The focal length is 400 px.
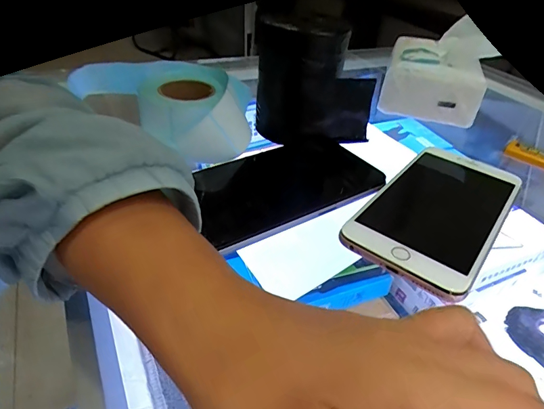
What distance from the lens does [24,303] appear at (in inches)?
14.92

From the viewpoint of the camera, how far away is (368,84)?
1.073 feet

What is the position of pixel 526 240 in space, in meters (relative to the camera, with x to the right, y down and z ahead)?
(0.313, 0.045, 0.490)

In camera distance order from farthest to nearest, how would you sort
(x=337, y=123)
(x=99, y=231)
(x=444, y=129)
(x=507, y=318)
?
(x=444, y=129) > (x=507, y=318) > (x=337, y=123) > (x=99, y=231)

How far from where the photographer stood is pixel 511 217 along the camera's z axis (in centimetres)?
50.8

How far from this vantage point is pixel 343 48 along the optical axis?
12.26 inches

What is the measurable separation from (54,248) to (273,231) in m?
0.120

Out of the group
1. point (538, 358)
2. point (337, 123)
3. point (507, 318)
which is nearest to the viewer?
point (337, 123)

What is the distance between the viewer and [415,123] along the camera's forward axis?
0.681 metres

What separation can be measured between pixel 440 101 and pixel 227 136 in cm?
21.5

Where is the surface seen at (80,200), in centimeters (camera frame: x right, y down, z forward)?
(-7.2, -0.1, 15.0)

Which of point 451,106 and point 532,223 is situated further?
point 532,223

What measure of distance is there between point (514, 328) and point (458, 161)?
0.257 meters

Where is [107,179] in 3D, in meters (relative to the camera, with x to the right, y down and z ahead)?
(-0.065, -0.010, 0.157)

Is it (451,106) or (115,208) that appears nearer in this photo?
(115,208)

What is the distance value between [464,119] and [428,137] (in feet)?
0.881

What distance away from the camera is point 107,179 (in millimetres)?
158

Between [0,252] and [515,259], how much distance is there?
51.4cm

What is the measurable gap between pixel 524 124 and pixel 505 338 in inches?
18.17

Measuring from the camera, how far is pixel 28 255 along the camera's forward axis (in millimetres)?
153

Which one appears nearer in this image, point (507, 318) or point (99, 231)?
point (99, 231)

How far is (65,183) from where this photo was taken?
14.5 centimetres

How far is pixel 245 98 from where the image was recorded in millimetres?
335
